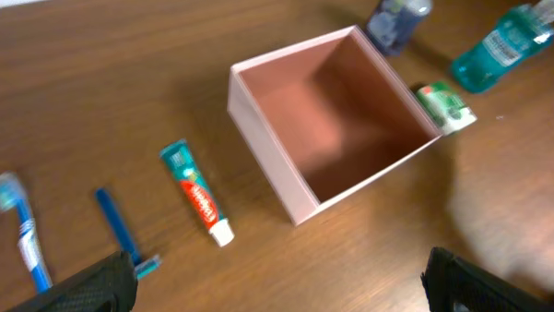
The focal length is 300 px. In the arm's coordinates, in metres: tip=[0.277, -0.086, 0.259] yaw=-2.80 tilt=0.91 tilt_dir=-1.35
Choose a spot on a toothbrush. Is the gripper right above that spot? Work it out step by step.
Toothbrush: at (6, 194)
Going straight down, the gripper lands at: (243, 291)
Error right in the picture ≈ -0.267 m
Error up in the picture ≈ 0.092 m
Picture right, in the arm's axes = (cos(yaw), sin(yaw)) = (cos(-2.80), sin(-2.80)) = (-0.942, -0.335)
Picture up, in the arm's axes = (-sin(yaw), cos(yaw)) = (0.335, -0.942)
Move = error right × picture right + error up × picture up = -0.267 × (-0.942, -0.335) + 0.092 × (0.335, -0.942) = (0.282, 0.003) m
New position = tip + move = (0.277, -0.086) + (0.282, 0.003) = (0.559, -0.083) m
Length of the move = √(0.282² + 0.003²) = 0.282 m
Lined up (within 0.02 m)? 0.282 ≥ 0.02, so no
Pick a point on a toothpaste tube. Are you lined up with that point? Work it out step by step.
Toothpaste tube: at (176, 155)
Going straight down, the gripper lands at: (243, 291)
Error right in the picture ≈ -0.096 m
Error up in the picture ≈ 0.154 m
Picture right, in the arm's axes = (cos(yaw), sin(yaw)) = (cos(-2.80), sin(-2.80)) = (-0.942, -0.335)
Picture up, in the arm's axes = (-sin(yaw), cos(yaw)) = (0.335, -0.942)
Move = error right × picture right + error up × picture up = -0.096 × (-0.942, -0.335) + 0.154 × (0.335, -0.942) = (0.142, -0.113) m
New position = tip + move = (0.277, -0.086) + (0.142, -0.113) = (0.419, -0.199) m
Length of the move = √(0.142² + (-0.113)²) = 0.181 m
Lined up (within 0.02 m)? 0.181 ≥ 0.02, so no
